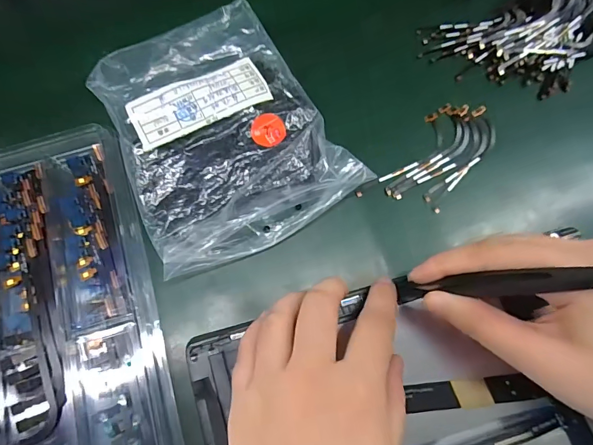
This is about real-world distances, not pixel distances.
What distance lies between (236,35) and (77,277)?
20.5 cm

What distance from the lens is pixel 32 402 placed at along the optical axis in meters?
0.200

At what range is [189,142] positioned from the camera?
0.252 metres

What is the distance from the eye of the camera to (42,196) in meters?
0.237

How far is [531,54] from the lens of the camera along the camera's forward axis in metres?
0.304

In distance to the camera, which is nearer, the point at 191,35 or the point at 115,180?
the point at 115,180

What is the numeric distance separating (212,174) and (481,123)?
0.200 meters

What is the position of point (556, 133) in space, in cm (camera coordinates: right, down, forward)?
(32.5, -11.3, 51.6)

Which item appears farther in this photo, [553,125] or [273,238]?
[553,125]

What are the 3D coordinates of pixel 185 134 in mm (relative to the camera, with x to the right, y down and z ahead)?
(-77, -60, 251)

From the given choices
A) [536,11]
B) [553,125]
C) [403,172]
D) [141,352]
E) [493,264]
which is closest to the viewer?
[493,264]

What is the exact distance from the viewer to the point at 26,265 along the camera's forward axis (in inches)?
8.71

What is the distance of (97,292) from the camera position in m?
0.226

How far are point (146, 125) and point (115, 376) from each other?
0.524 feet

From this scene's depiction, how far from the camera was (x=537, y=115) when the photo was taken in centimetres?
52.8

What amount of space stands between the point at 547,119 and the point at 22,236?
23.29 inches

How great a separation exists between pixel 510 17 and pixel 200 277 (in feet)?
1.006

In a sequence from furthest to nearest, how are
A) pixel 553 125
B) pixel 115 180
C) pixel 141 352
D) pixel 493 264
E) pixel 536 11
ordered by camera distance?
pixel 553 125
pixel 536 11
pixel 115 180
pixel 141 352
pixel 493 264

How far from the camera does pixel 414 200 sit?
10.64 inches

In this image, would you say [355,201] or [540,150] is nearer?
[355,201]

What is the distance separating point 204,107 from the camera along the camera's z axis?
10.00 inches

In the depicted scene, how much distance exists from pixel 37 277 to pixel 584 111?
1.909ft

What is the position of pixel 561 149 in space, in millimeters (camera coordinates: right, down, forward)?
(331, -94, 517)
